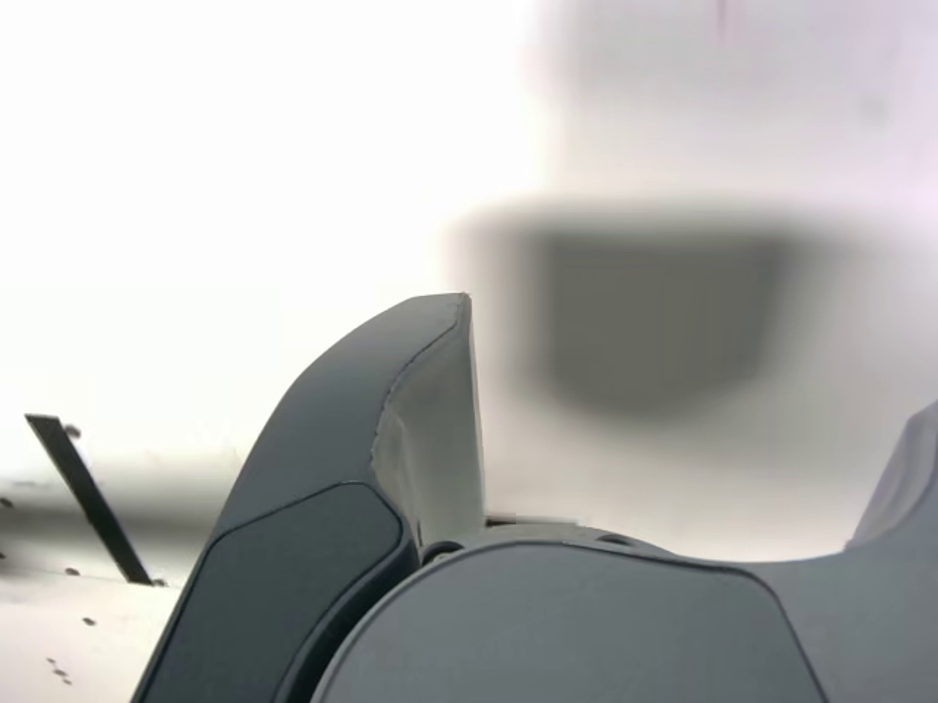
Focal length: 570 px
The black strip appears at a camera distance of 302mm.
